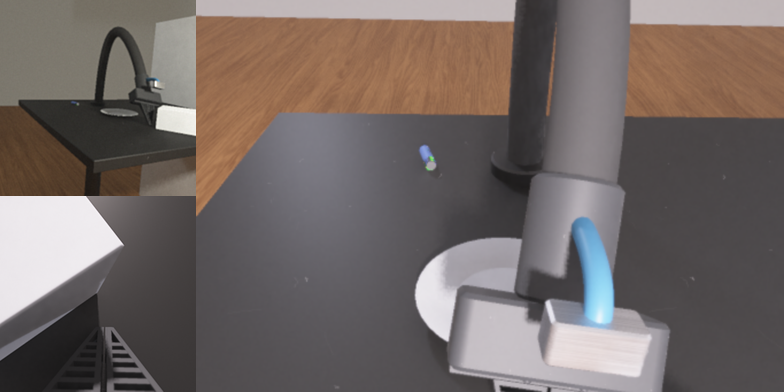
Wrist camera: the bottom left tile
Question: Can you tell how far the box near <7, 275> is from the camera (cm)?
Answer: 6.5

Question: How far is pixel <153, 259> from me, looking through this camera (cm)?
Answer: 15.8

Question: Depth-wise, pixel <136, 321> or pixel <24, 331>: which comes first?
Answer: pixel <24, 331>

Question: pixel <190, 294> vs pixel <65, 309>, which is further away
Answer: pixel <190, 294>

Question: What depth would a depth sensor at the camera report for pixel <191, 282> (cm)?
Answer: 15.8

